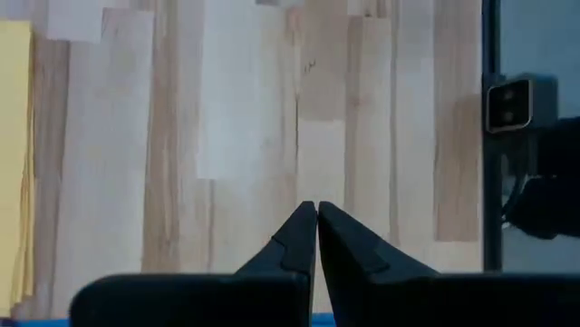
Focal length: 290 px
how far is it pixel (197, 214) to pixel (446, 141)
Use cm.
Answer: around 25.5 cm
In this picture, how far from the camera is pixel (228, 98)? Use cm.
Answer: around 27.6 cm
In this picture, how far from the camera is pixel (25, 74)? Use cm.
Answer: around 25.4 cm
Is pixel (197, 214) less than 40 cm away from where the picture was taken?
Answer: yes
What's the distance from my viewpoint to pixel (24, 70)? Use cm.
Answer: around 25.4 cm
